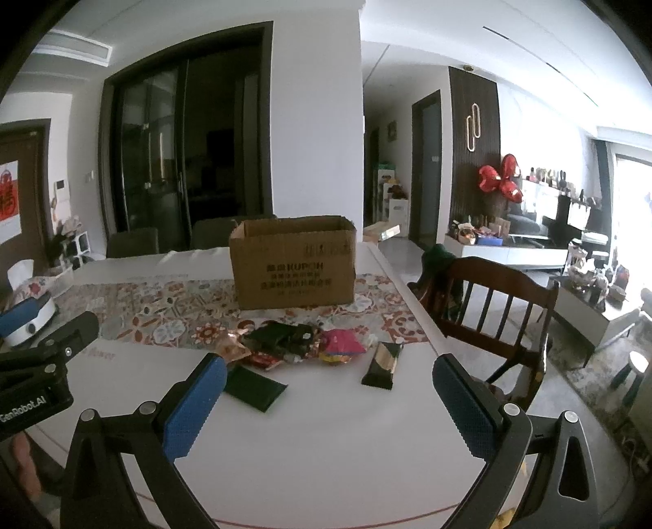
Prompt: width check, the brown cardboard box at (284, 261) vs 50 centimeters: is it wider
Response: No.

